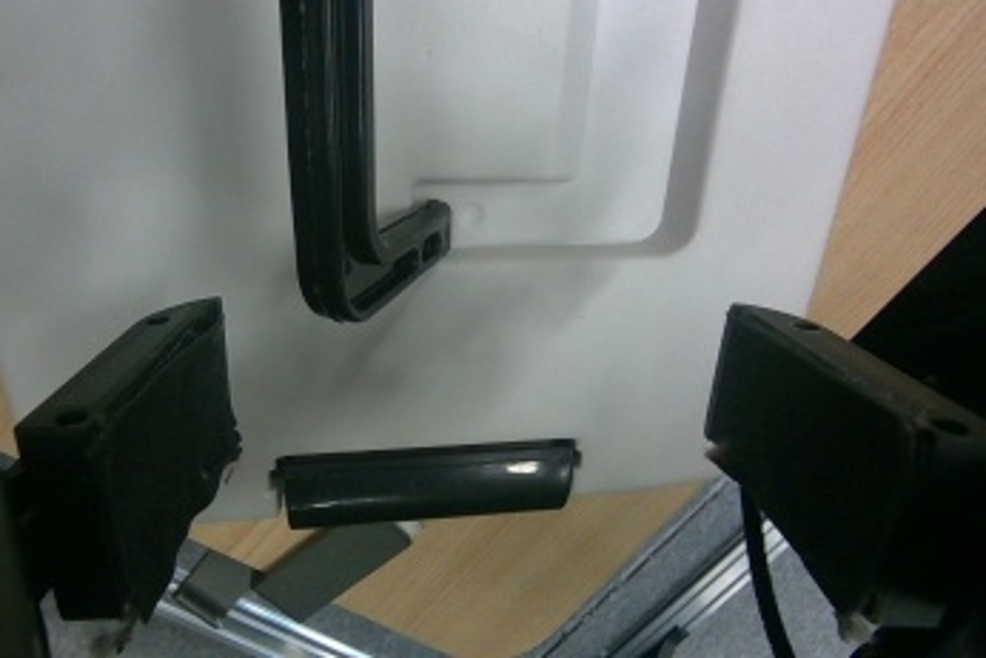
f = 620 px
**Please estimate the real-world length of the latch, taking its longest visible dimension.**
0.066 m

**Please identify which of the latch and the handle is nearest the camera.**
the handle

